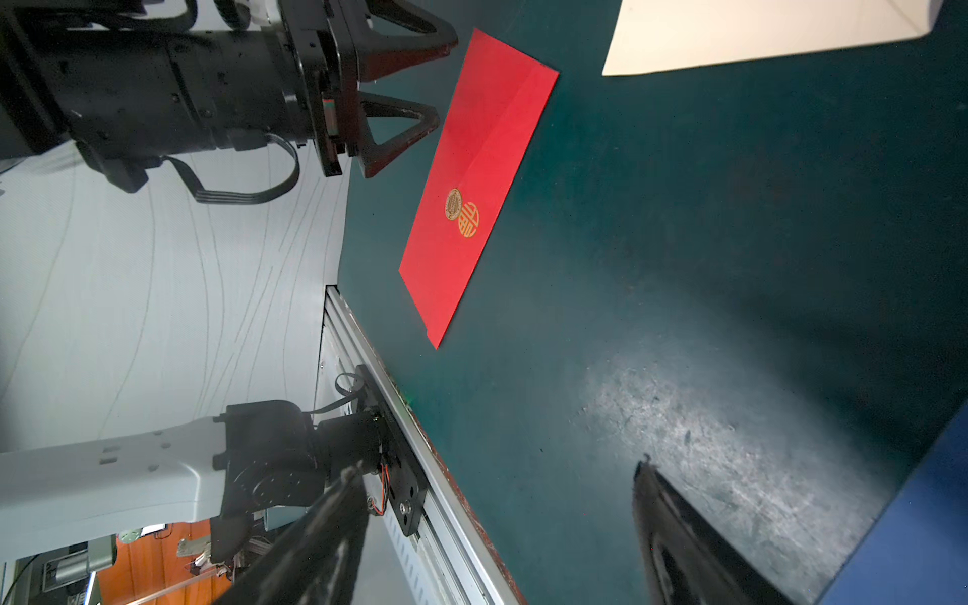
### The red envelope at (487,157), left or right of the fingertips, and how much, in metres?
Left 0.006 m

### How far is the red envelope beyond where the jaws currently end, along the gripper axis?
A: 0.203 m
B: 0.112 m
A

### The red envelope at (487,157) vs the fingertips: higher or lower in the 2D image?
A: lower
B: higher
B

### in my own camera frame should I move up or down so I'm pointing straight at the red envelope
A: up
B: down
A

